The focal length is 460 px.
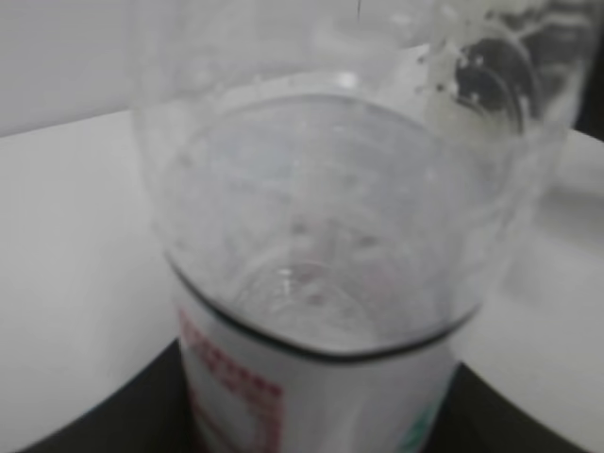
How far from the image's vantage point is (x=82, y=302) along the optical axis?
0.714ft

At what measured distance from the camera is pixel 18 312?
0.694ft

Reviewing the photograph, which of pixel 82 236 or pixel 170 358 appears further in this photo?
pixel 82 236

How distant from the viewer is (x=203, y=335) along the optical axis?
101 millimetres

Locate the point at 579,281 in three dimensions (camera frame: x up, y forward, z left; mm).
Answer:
(-36, 239, -142)

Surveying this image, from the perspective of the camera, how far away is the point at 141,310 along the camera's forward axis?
0.214m

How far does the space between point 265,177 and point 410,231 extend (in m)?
0.098

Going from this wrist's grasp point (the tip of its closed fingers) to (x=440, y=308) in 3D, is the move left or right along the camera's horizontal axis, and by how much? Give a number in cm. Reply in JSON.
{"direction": "right", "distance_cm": 6.6}

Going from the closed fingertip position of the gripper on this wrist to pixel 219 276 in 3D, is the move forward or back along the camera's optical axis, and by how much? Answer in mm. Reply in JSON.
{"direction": "forward", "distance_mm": 114}

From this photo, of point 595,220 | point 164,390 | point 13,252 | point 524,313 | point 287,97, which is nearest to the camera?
point 164,390

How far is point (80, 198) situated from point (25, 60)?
0.387ft

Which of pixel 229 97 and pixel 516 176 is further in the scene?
pixel 229 97

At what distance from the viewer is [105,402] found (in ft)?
0.255

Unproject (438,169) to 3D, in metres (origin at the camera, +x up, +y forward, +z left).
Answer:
(0.028, 0.318, -0.093)

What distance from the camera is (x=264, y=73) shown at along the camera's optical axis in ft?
1.399

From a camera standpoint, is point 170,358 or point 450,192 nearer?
point 170,358

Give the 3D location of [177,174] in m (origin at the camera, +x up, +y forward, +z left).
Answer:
(0.024, 0.306, 0.082)

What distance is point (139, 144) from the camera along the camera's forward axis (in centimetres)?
34.0

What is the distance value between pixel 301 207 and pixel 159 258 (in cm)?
8.8

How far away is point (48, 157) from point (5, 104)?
0.051 metres

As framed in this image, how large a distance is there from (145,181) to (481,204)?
0.707 ft

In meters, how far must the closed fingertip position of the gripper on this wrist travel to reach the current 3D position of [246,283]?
0.114

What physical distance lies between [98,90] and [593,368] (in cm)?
36.2

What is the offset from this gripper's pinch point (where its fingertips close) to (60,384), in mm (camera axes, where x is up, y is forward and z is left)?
(-36, 62, 97)

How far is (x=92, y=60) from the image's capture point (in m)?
0.349

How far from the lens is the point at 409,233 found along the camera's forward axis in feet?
0.900

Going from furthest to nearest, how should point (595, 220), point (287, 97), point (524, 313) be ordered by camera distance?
point (287, 97), point (595, 220), point (524, 313)
